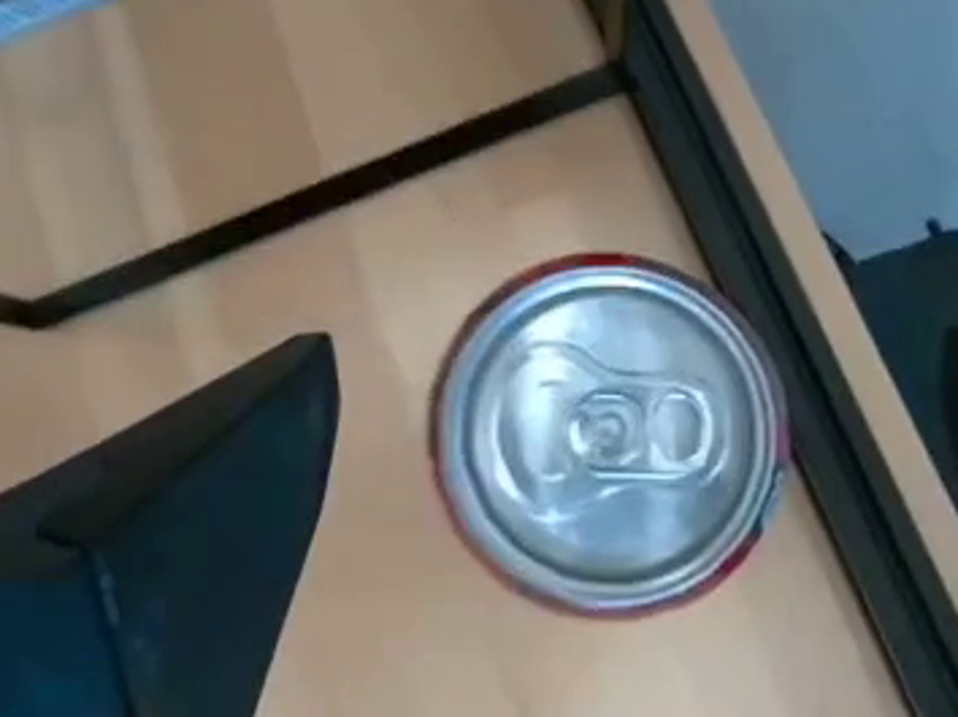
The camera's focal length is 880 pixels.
[request] Can you tell how far the can @ <604, 439> is from the camera?
[reply] 5.6 inches
[request] is the can @ <604, 439> thinner than 1 inch across
(yes/no)
[reply] no
